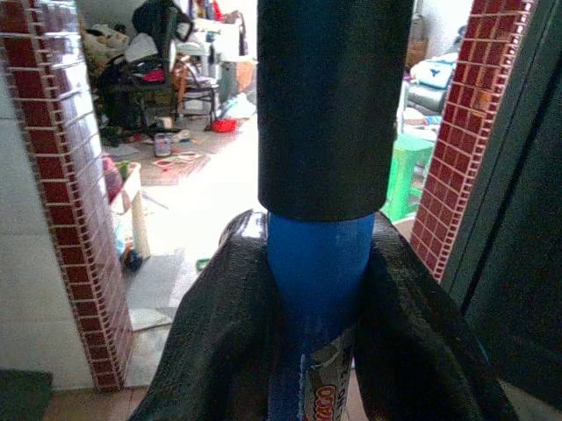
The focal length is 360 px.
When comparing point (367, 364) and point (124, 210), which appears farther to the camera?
point (124, 210)

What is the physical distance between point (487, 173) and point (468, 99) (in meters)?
0.185

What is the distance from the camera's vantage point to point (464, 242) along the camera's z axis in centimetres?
95.0

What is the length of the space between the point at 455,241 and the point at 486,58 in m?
0.450

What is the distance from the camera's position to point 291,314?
0.070m

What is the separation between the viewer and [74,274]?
2.596 ft

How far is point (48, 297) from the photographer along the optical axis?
82.4 cm

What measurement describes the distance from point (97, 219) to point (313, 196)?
867 mm

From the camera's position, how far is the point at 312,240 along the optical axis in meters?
0.063

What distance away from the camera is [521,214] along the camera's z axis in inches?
34.47

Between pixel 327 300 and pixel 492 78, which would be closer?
pixel 327 300

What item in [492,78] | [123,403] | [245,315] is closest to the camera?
[245,315]

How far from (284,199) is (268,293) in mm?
17

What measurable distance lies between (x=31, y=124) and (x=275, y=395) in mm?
734

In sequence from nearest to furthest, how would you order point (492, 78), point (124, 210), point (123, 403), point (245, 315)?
point (245, 315) → point (492, 78) → point (123, 403) → point (124, 210)

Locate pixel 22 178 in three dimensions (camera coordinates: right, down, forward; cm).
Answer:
(-49.7, -5.2, 68.5)

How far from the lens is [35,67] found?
0.595 m

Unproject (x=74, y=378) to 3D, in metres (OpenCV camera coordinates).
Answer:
(-0.552, 0.461, 0.950)

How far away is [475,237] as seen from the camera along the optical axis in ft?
3.102

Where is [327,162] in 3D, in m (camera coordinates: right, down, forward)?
(0.007, -0.007, 0.058)

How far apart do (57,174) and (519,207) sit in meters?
1.032

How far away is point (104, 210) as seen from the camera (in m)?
0.873

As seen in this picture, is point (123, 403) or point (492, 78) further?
point (123, 403)
